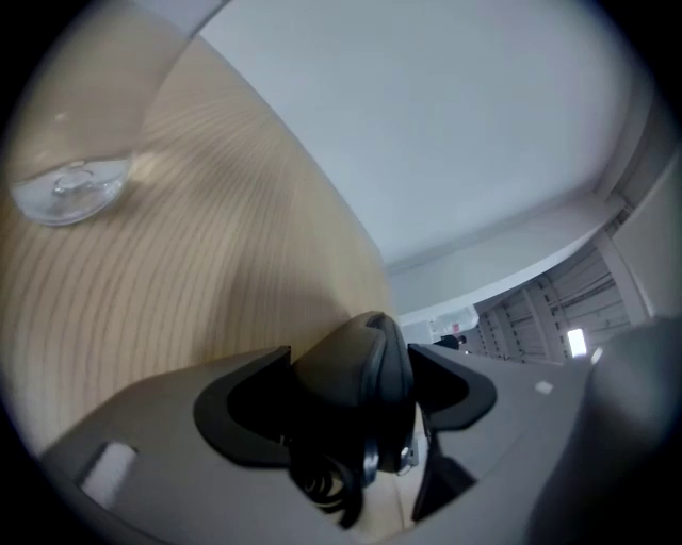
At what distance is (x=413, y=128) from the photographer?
282 mm

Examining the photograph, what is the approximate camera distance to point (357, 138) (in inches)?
11.96

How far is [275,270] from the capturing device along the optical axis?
0.127m

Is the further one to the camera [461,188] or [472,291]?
[472,291]

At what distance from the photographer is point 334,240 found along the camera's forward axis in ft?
0.882

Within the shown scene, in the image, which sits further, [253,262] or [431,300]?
[431,300]

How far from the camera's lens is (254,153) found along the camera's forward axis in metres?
0.141

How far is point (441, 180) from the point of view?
0.409m

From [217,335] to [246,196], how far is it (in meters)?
0.111

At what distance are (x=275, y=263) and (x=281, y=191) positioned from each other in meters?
0.098

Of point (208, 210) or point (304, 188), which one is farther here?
point (304, 188)

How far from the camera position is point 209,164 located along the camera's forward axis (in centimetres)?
8.7

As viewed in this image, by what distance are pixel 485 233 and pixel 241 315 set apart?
3.274ft

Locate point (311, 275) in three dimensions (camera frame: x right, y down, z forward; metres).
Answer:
(-0.035, 0.004, 0.176)

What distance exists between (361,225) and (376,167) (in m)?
0.199

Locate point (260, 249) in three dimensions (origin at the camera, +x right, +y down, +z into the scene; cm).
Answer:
(-6.5, -1.7, 11.8)

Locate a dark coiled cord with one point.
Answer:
(324, 492)

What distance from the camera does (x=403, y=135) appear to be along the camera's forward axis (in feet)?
0.980
